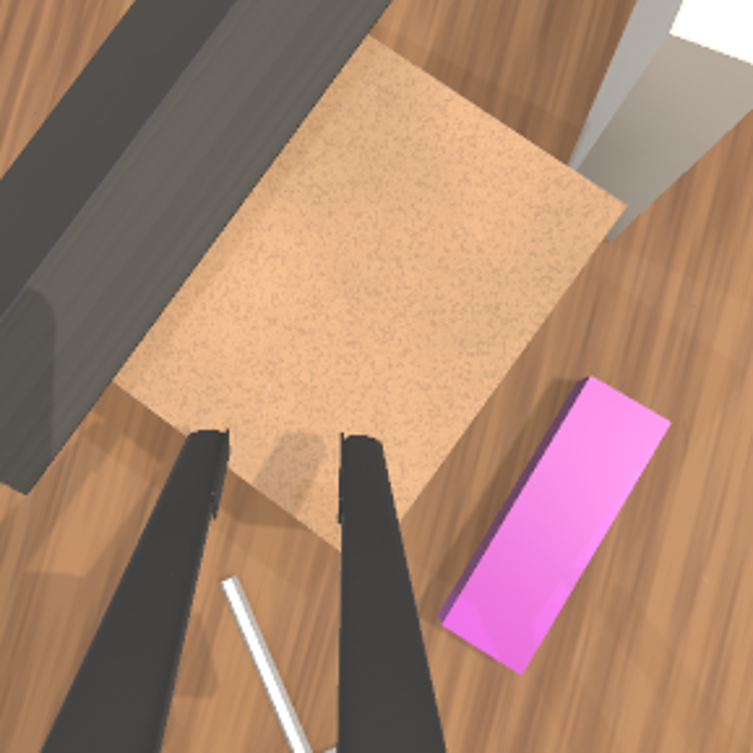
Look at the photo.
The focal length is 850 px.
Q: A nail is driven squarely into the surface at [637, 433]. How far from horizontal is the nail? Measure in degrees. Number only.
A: 90
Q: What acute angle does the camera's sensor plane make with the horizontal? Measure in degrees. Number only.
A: 6
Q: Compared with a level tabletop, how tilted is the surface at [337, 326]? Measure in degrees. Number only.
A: 0
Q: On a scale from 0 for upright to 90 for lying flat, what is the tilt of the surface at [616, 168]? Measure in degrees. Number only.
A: 0
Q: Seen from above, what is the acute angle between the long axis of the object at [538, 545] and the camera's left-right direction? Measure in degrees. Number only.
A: 59
